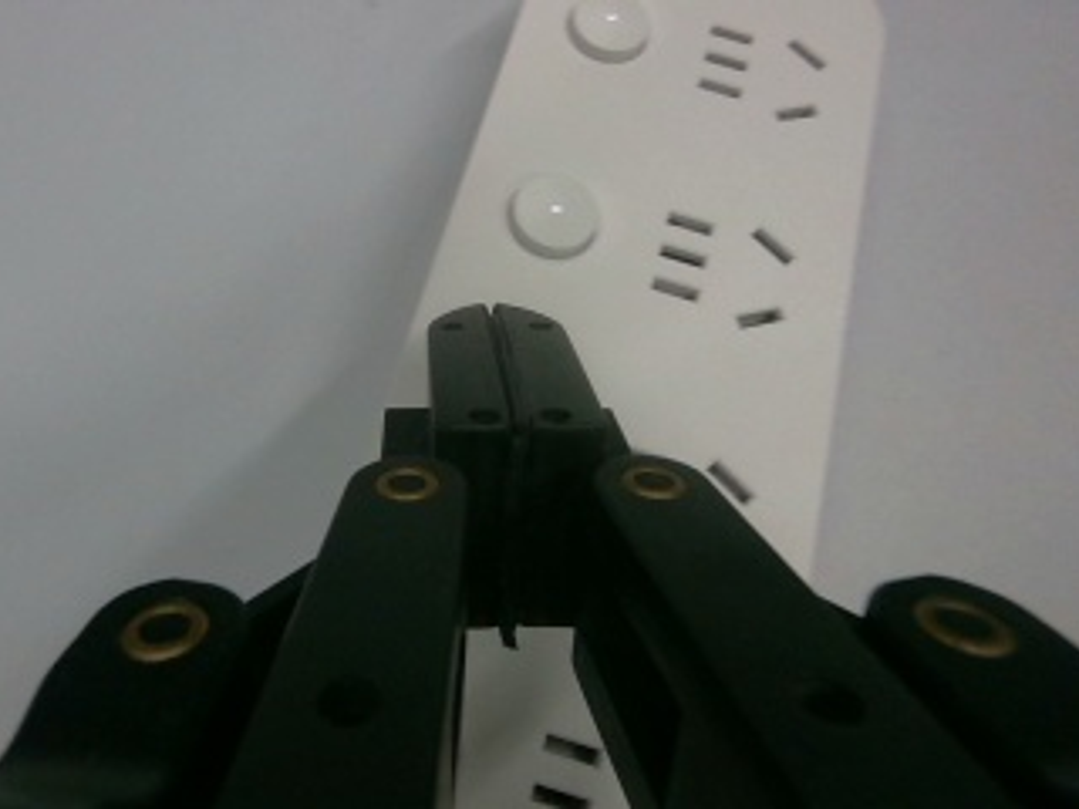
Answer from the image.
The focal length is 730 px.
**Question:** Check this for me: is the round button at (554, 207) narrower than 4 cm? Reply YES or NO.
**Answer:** YES

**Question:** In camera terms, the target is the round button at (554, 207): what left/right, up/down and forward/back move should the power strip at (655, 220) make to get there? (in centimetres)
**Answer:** Left: 1.8 cm, up: 0.2 cm, back: 0.2 cm

